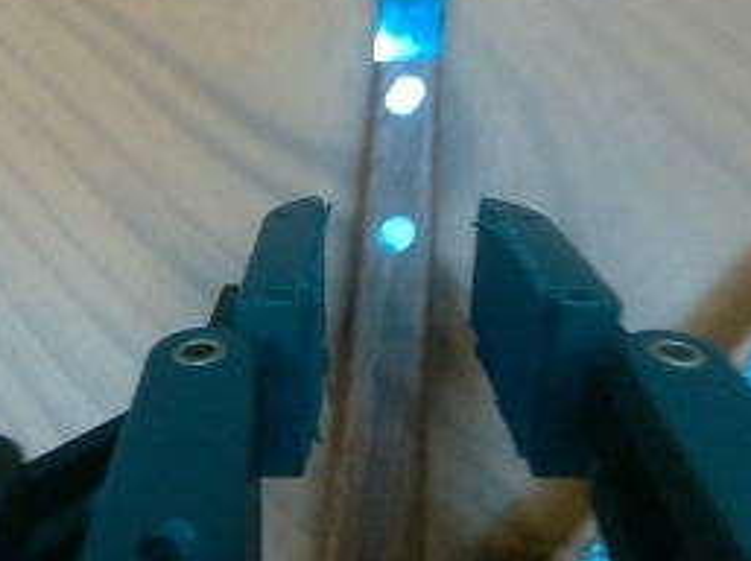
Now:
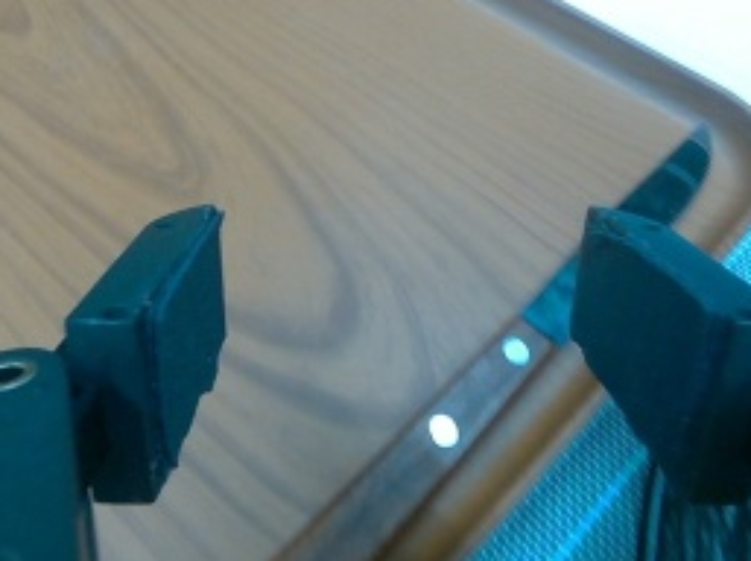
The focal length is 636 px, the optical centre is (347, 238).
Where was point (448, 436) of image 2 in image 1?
hidden
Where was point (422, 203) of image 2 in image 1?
out of view
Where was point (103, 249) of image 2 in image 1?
[123, 61]
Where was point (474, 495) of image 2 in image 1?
hidden
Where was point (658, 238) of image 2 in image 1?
on the gripper
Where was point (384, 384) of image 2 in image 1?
hidden
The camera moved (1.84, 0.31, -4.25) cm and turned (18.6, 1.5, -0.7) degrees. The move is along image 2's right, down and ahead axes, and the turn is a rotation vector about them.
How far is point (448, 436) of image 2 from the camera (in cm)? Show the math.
In image 1: hidden, so can't triangulate
Estimated depth: about 13.5 cm
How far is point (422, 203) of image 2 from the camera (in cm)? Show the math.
In image 1: out of view, so can't triangulate
Estimated depth: about 18.6 cm
